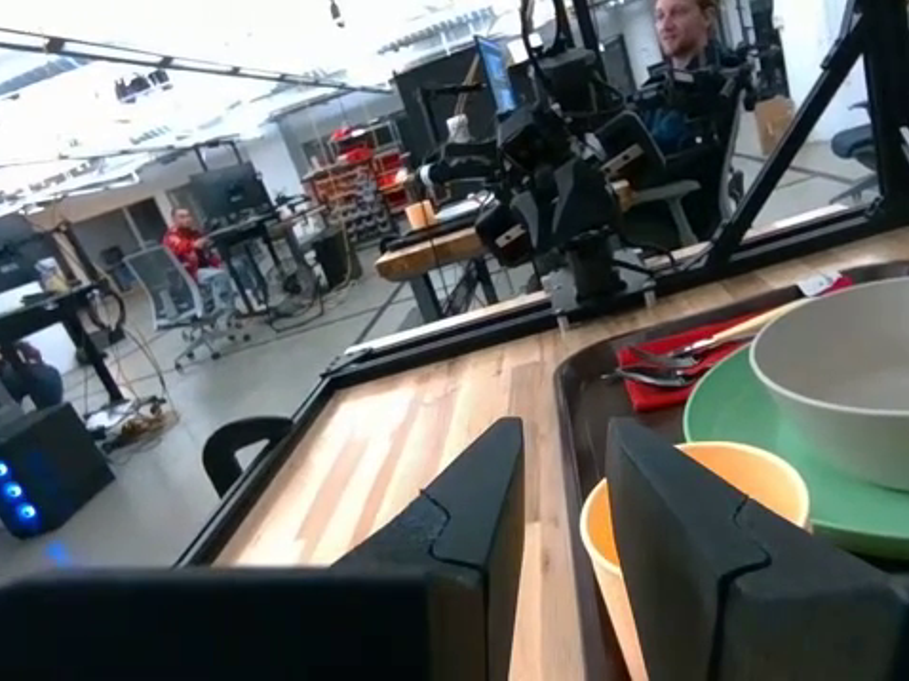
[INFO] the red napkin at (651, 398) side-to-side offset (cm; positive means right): +9.8
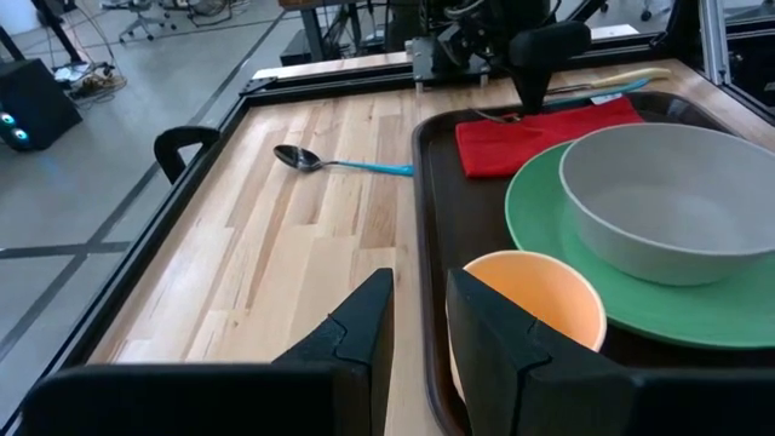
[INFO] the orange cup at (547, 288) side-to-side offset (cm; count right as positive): +9.2
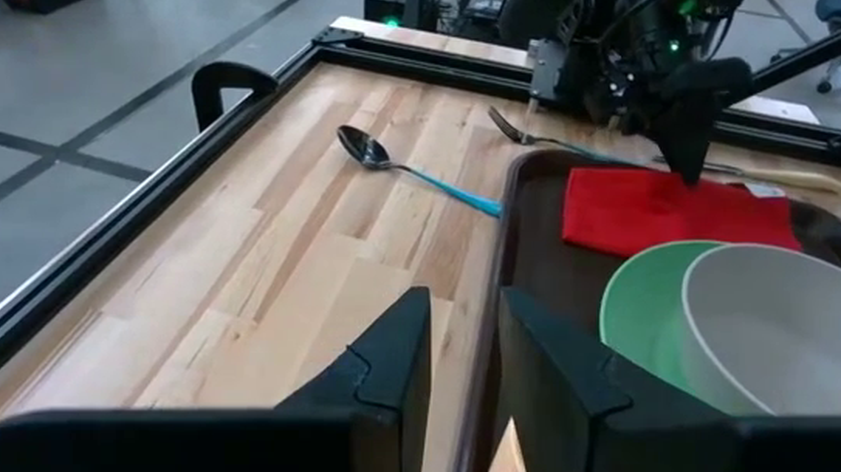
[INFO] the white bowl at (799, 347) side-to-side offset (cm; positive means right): +27.8
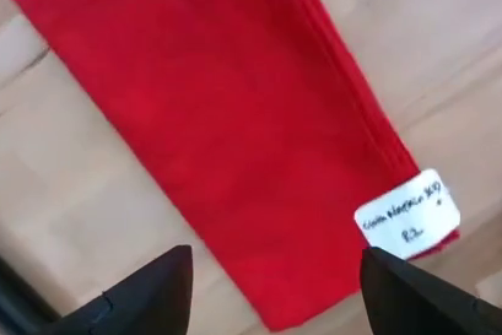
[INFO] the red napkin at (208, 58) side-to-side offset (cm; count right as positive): -2.9
